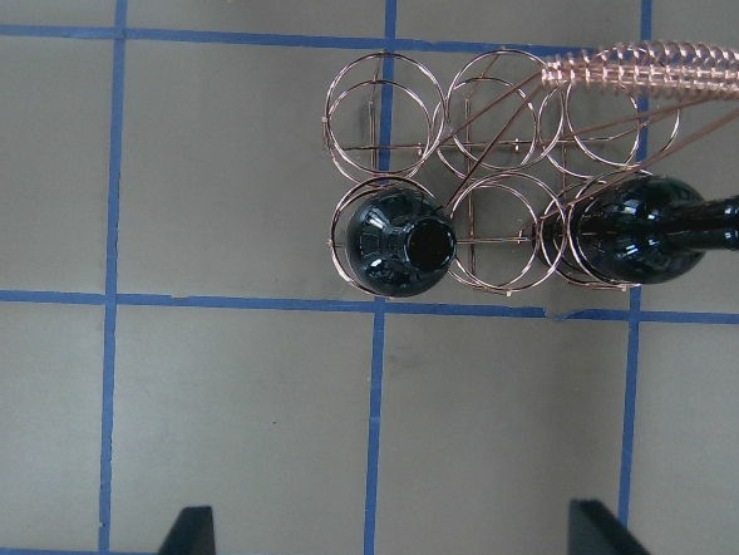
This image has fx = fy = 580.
* **the bottle at x=400, y=237 separation from fingertips:** 15.7 cm.
